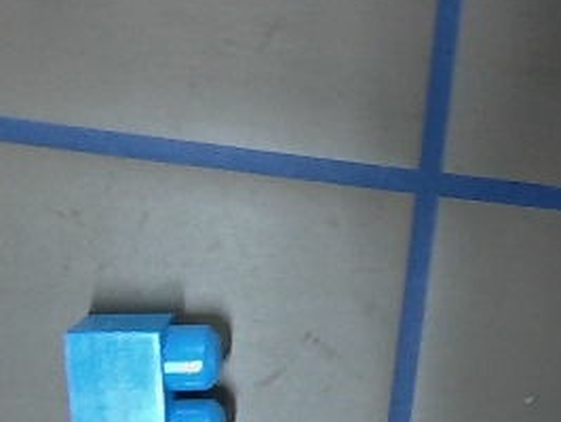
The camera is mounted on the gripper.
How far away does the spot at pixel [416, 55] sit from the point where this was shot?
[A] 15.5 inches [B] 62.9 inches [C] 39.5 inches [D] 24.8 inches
A
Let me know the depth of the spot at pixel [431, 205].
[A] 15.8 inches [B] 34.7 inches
A
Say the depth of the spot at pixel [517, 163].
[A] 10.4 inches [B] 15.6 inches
B
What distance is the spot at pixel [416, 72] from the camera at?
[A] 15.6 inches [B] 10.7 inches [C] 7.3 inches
A
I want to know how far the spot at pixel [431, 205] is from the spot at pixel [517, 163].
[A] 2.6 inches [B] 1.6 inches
B
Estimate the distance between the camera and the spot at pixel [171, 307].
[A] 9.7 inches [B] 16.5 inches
B
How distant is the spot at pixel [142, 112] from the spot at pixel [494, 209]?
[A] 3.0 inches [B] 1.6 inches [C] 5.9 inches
C
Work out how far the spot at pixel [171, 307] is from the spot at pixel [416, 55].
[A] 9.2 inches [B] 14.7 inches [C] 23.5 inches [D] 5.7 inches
D
